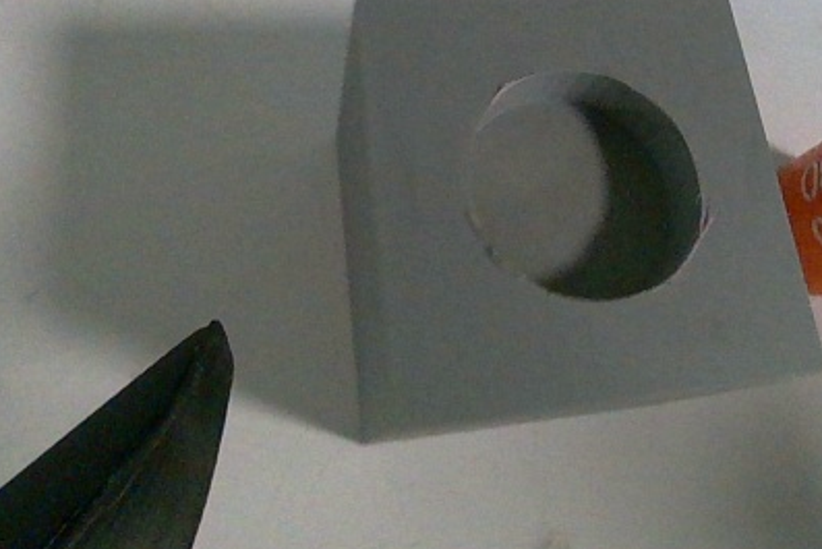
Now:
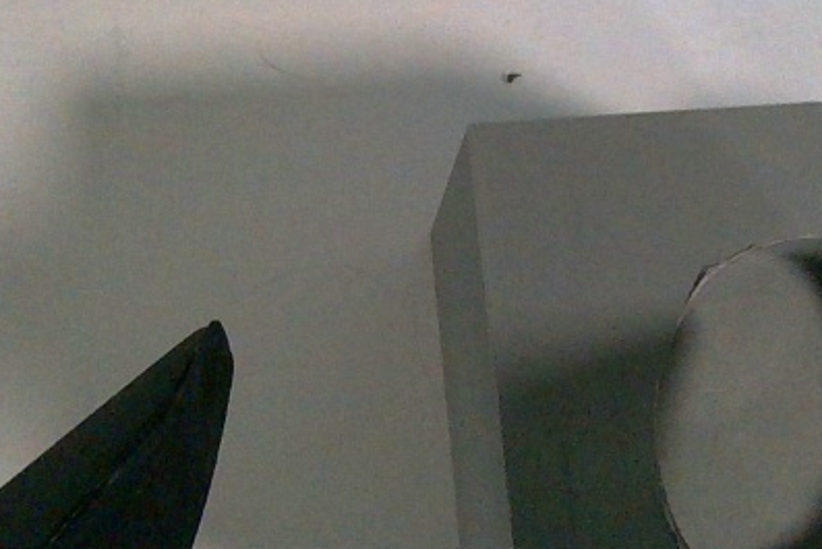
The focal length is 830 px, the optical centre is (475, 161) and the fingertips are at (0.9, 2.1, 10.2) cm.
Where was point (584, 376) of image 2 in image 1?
[425, 141]
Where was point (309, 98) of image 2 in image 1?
[244, 36]
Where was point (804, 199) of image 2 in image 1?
[567, 49]
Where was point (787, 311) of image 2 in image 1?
[566, 136]
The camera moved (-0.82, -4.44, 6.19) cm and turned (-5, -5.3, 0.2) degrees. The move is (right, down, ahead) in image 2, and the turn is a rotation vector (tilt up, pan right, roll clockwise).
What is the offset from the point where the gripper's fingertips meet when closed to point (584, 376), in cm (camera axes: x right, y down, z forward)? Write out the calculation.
Same point in image 1: (425, 141)
Lens distortion: small
With the camera's turn undone = (425, 141) rotated by (5, 5.3, -0.2) degrees = (502, 68)
Parallax in y = 68 - 376 = -308 px
Pixels from centre = 68 - 161 = -93 px
Depth = (focal length · move down - pixels from centre · move ahead) / parallax = (830 · (-4.44) - (-93) · 6.19) / (-308) = (-3685.2 - (-575.67)) / (-308) = -3109.53 / (-308) = 10.1 cm
Right of the camera = (x - centre x) · depth / focal length = (584 - 475) · 10.1 / 830 = 1.3 cm
Down from the camera = (y - centre y) · depth / focal length = (376 - 161) · 10.1 / 830 = 2.6 cm
From the fingertips = (right, down, depth) - fingertips = (1.3, 2.6, 10.1) - (0.9, 2.1, 10.2) = (0.4, 0.5, -0.1) cm
Would the fingertips close on that exact spot? yes
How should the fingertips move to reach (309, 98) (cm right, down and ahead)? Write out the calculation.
Same point in image 1: (244, 36)
Lens distortion: small
With the camera's turn undone = (244, 36) rotated by (5, 5.3, -0.2) degrees = (321, -35)
Parallax in y = -35 - 98 = -133 px
Pixels from centre = -35 - 161 = -196 px
Depth = (focal length · move down - pixels from centre · move ahead) / parallax = (830 · (-4.44) - (-196) · 6.19) / (-133) = (-3685.2 - (-1213.24)) / (-133) = -2471.96 / (-133) = 18.6 cm
Right of the camera = (x - centre x) · depth / focal length = (309 - 475) · 18.6 / 830 = -3.7 cm
Down from the camera = (y - centre y) · depth / focal length = (98 - 161) · 18.6 / 830 = -1.4 cm
From the fingertips = (right, down, depth) - fingertips = (-3.7, -1.4, 18.6) - (0.9, 2.1, 10.2) = (-4.6, -3.5, 8.4) cm
Would the fingertips close on that exact spot? no
